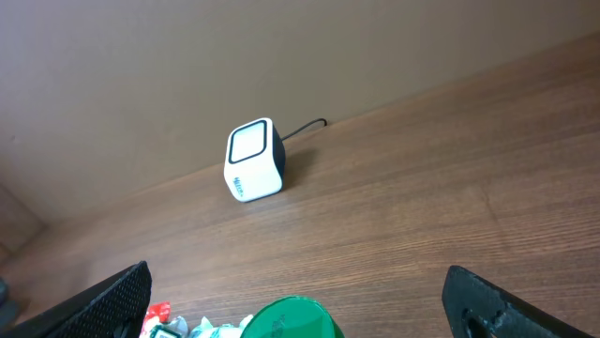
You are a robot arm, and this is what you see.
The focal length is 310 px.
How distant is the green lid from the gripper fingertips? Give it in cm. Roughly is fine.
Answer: Approximately 11 cm.
